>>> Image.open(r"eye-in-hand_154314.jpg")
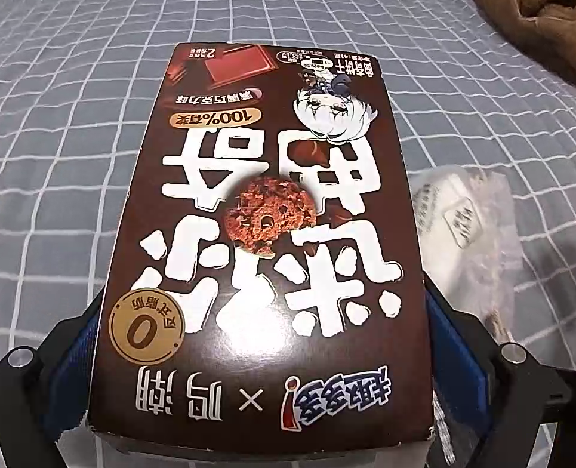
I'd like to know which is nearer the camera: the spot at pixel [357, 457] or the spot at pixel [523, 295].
The spot at pixel [357, 457]

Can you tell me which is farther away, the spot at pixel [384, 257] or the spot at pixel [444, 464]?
The spot at pixel [444, 464]

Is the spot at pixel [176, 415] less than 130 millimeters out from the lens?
Yes

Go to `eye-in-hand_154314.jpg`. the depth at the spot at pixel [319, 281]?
97 millimeters

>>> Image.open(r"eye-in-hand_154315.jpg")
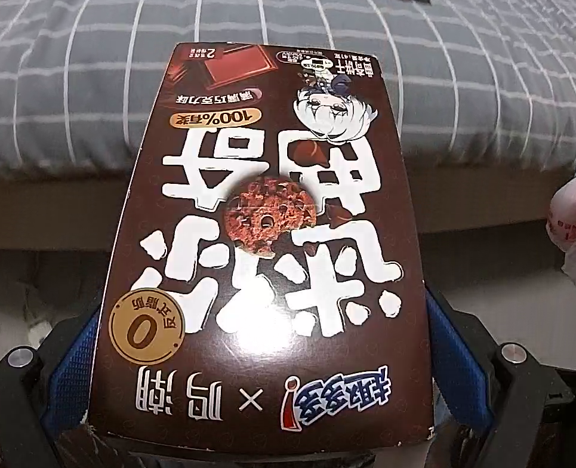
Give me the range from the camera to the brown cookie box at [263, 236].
101 millimeters

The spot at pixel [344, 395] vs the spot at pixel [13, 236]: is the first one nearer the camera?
Yes

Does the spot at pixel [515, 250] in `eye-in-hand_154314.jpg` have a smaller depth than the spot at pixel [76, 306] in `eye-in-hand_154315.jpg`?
Yes

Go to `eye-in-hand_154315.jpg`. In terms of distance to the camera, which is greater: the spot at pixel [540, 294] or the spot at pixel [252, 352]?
The spot at pixel [540, 294]

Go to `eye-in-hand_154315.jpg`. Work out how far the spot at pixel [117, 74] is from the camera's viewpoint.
212 millimeters

